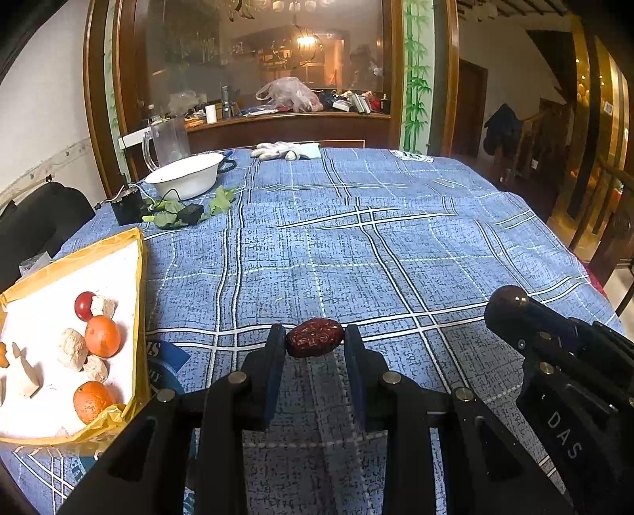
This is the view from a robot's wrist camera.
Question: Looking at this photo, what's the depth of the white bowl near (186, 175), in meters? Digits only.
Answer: 0.324

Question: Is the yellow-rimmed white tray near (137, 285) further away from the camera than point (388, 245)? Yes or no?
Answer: no

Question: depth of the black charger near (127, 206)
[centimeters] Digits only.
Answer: 29.3

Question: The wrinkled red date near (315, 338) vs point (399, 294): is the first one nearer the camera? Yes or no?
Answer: yes

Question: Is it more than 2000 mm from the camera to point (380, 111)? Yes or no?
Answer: no

